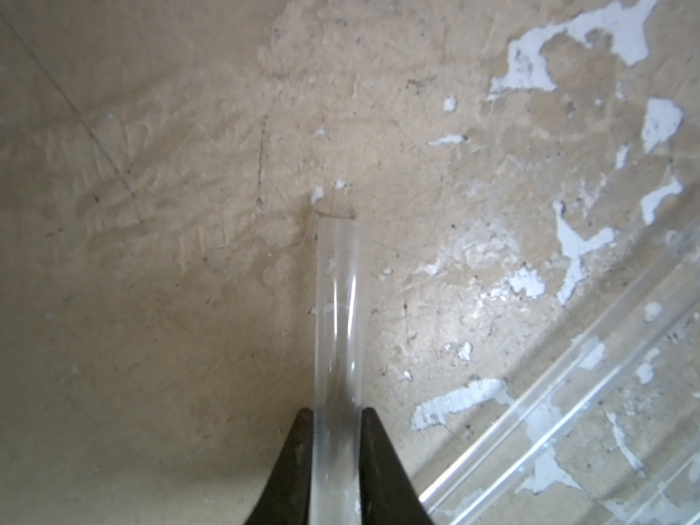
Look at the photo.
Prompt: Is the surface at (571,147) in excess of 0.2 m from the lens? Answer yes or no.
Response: No

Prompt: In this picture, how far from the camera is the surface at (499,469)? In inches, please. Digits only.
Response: 4.4

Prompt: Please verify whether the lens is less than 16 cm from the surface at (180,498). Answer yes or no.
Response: Yes

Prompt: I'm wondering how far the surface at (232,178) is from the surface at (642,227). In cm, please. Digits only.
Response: 13.4

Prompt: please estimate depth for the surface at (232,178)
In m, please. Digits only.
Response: 0.082

